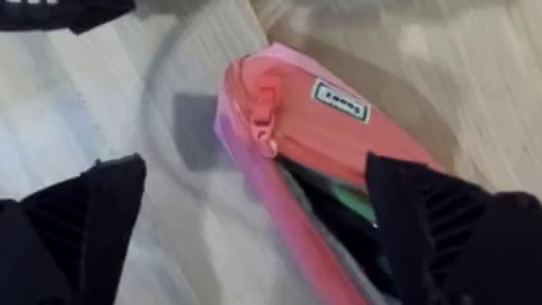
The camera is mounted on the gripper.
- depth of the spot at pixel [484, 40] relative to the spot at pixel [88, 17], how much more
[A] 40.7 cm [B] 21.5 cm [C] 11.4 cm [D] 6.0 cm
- C
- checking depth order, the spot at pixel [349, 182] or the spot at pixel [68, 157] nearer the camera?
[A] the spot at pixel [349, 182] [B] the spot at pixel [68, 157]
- A
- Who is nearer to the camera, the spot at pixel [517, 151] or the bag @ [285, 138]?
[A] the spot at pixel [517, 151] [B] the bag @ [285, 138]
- B
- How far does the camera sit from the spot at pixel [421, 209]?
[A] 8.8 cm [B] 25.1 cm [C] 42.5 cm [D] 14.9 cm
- D
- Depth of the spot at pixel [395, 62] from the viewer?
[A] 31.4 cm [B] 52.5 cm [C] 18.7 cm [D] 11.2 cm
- A
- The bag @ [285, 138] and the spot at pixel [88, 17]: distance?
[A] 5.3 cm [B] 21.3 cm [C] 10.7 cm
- C
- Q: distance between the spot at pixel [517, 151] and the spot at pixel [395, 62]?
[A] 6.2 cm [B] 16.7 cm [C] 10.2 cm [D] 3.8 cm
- C
